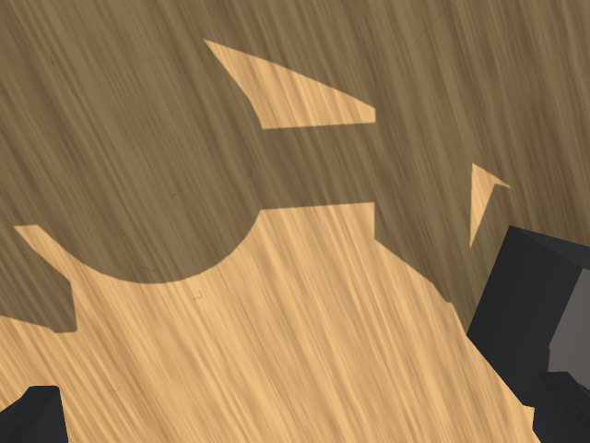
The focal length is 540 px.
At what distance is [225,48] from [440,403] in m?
0.119

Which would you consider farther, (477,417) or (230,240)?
(477,417)

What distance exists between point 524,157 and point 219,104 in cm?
8.2

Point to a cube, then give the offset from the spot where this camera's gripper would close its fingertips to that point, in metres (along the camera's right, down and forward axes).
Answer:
(536, 312), offset (0.056, -0.019, 0.011)

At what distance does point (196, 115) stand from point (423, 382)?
0.101 meters

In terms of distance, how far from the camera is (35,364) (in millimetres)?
150

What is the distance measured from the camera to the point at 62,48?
0.129 meters

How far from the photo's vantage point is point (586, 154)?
0.146 m

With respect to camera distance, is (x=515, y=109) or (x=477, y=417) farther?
(x=477, y=417)

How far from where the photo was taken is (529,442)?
17.0cm

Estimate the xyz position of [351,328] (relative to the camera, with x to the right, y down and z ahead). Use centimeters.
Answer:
(1.6, 3.0, 15.4)

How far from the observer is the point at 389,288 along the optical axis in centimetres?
15.2

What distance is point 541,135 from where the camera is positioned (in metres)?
0.144

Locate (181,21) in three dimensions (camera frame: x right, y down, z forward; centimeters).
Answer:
(-2.7, -4.8, 13.0)

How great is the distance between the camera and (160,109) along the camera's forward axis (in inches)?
5.30

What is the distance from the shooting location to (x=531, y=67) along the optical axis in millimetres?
139
